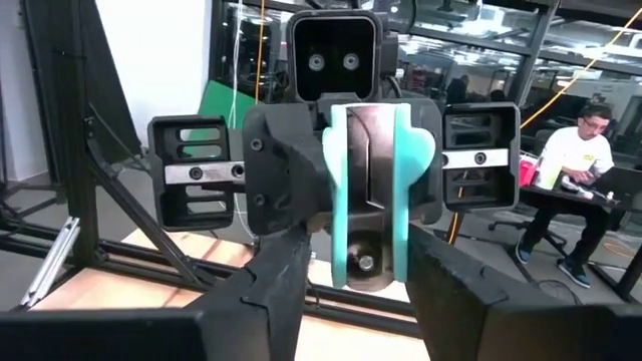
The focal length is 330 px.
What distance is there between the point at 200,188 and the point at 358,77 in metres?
0.10

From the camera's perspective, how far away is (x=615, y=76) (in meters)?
3.35

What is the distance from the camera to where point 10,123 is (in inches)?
93.24

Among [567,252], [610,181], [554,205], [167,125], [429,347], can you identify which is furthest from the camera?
[567,252]

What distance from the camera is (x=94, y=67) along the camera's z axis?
105.76 inches

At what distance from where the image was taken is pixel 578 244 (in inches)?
111.69

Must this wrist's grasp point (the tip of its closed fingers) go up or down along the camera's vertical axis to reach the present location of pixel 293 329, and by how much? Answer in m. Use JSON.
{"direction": "down", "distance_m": 0.019}

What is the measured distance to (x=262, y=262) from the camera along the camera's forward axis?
0.08 m

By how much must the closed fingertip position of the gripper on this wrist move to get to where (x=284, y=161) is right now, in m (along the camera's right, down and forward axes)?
(-0.030, -0.027, 0.035)

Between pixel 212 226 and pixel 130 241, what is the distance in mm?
673

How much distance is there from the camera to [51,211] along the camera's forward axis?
7.833 feet

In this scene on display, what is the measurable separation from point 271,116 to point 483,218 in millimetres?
3947

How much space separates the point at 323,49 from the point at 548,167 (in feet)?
8.02

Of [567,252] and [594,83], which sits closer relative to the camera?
[567,252]

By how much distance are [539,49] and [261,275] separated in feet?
13.97

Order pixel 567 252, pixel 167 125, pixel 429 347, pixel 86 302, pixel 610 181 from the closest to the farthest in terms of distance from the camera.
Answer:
pixel 429 347 → pixel 167 125 → pixel 86 302 → pixel 610 181 → pixel 567 252

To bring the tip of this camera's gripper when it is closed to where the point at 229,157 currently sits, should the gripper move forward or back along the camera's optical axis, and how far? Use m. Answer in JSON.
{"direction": "forward", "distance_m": 0.055}

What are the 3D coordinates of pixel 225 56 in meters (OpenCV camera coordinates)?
(-1.101, -1.335, 3.466)

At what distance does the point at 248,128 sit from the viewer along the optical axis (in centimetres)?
14.4

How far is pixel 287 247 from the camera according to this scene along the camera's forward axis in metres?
0.08

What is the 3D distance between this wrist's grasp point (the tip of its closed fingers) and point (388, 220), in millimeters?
19

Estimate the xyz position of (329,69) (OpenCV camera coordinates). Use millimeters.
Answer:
(1, -60, 173)

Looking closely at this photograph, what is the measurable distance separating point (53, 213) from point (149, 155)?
2.97 metres

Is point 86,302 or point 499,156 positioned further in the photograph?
point 86,302

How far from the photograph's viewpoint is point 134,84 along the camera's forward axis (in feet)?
10.22

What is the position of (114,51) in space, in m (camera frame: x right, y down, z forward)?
(-1.953, -1.184, 2.935)
